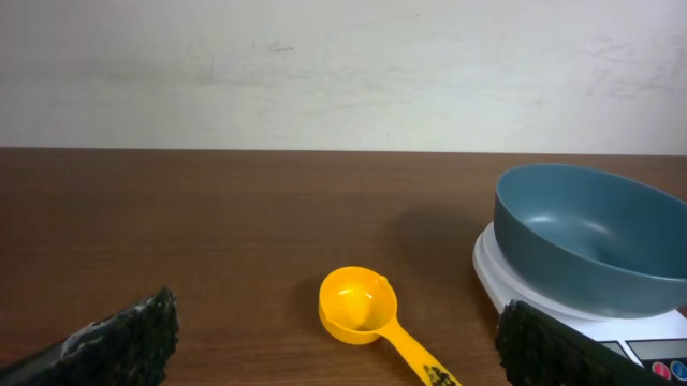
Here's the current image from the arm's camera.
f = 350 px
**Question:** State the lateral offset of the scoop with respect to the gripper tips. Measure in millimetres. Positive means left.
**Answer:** -14

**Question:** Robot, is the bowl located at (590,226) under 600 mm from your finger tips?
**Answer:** Yes

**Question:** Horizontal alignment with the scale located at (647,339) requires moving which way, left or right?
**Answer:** right

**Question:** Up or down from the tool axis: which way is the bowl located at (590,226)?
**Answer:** down

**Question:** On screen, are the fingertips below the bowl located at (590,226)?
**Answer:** Yes

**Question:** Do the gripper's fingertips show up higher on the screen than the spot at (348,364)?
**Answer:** Yes

